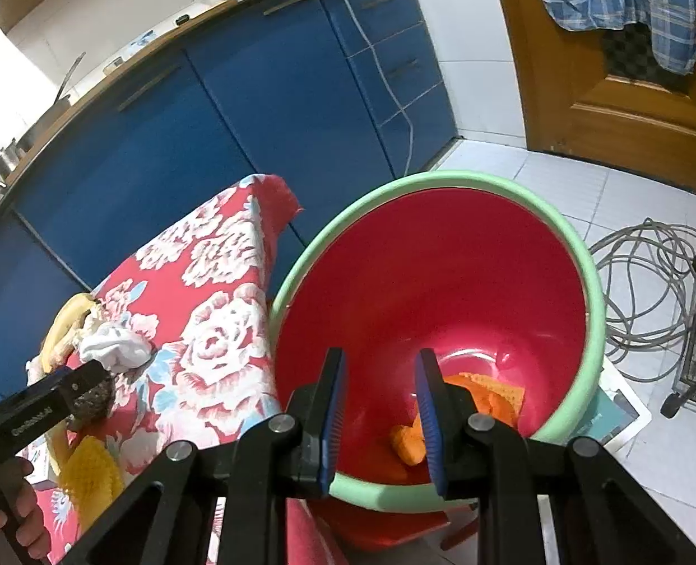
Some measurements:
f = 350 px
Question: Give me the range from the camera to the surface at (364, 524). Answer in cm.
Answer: 19.9 cm.

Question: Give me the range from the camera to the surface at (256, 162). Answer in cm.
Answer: 76.2 cm.

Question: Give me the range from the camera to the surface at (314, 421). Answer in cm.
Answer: 8.4 cm.

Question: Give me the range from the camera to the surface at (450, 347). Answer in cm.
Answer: 43.4 cm.

